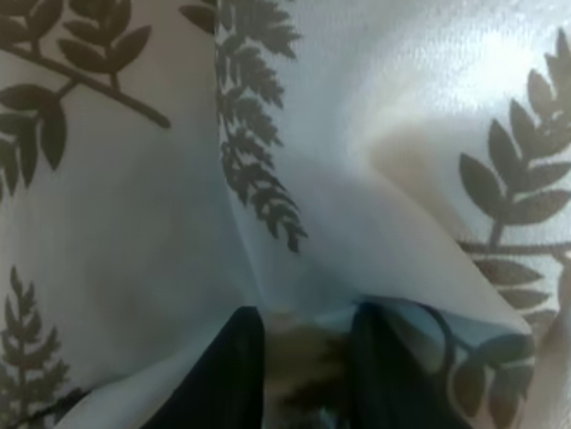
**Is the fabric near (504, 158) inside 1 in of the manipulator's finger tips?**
nope

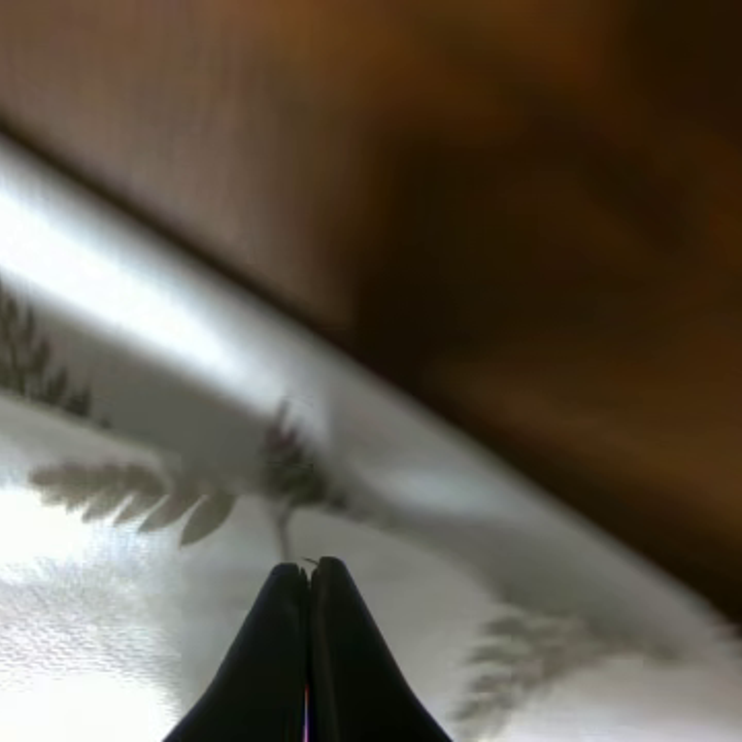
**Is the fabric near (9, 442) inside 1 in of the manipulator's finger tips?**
nope

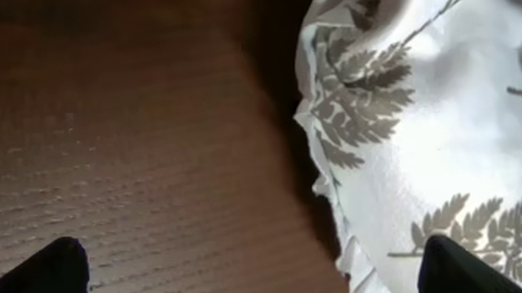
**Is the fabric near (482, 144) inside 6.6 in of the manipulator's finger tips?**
yep

